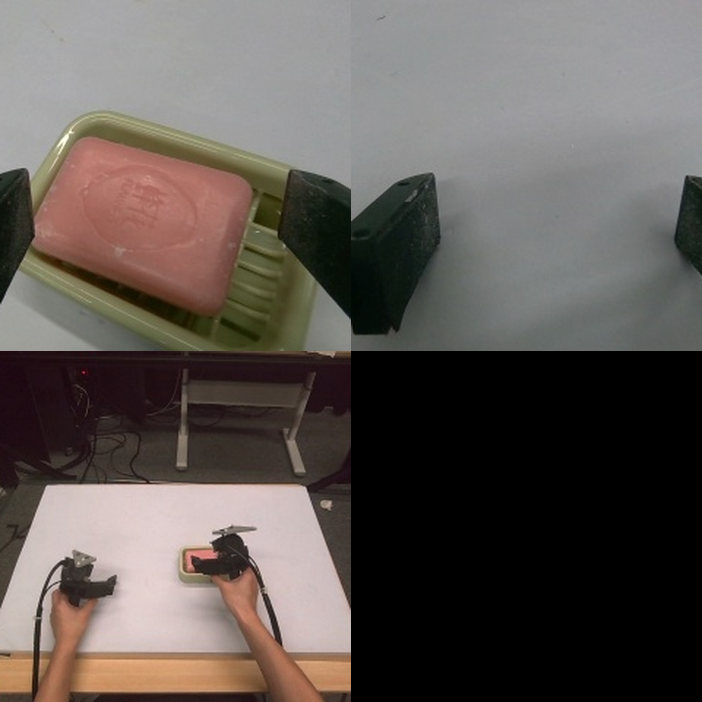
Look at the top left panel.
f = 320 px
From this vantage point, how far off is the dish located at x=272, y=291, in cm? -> 12.6 cm.
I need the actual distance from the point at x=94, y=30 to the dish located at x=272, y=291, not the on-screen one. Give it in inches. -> 8.2 in.
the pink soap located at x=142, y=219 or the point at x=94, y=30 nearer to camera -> The pink soap located at x=142, y=219.
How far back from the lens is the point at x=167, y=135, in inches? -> 5.8 in.
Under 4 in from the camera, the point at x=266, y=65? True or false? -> False.
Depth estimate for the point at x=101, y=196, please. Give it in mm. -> 118 mm.
